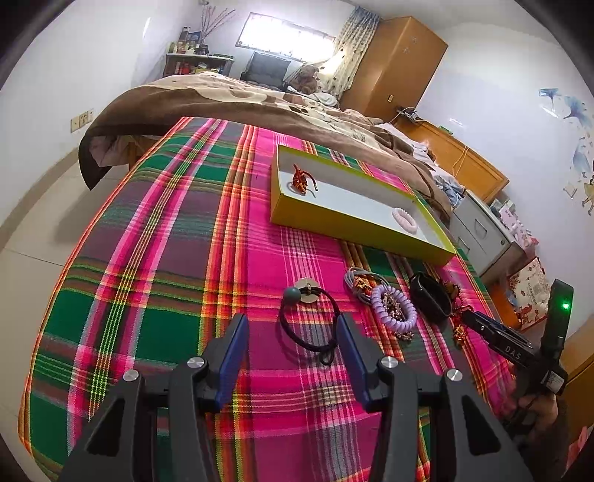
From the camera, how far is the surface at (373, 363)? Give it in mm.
77 mm.

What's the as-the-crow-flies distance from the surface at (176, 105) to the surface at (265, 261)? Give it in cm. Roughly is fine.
72 cm.

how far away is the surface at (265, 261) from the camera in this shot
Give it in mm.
185 mm.

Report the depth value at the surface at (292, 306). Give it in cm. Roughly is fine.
17 cm.

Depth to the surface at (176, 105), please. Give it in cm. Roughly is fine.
55 cm.

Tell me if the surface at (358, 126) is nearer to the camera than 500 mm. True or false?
False.

